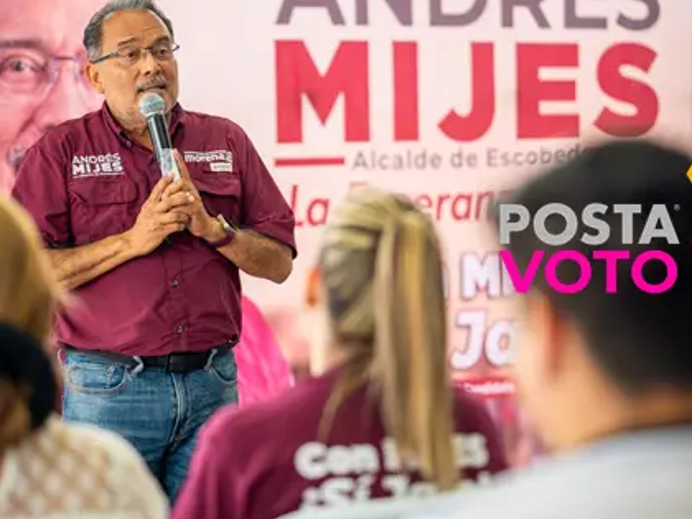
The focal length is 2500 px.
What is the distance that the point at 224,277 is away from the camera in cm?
637

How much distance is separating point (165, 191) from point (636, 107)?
2.69 metres

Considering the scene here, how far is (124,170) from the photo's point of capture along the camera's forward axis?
625cm

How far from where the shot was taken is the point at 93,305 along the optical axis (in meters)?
6.17

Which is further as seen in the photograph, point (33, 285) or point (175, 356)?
point (175, 356)

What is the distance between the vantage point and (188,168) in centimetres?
638

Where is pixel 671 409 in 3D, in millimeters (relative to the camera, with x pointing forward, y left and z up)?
(2272, -296, -136)

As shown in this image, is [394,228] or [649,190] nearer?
[649,190]

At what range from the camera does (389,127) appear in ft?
25.1

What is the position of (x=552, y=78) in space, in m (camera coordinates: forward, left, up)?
(8.01, -0.66, 0.58)

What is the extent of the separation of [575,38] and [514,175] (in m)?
0.52

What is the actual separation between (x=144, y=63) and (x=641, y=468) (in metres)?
4.37

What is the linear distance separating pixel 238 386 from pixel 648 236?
166 inches

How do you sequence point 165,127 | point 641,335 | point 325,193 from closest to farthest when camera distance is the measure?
point 641,335
point 165,127
point 325,193

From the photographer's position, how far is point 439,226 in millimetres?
7732

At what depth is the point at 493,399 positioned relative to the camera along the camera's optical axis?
7892mm

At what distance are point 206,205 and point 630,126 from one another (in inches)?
89.2

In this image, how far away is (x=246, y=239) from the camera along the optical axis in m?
6.27

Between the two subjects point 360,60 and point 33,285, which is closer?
point 33,285

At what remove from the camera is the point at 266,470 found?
12.5 ft

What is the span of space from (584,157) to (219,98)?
4766mm

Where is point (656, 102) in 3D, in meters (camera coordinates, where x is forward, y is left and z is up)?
(8.27, -1.03, 0.52)

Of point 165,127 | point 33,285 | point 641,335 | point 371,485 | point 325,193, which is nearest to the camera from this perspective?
point 641,335
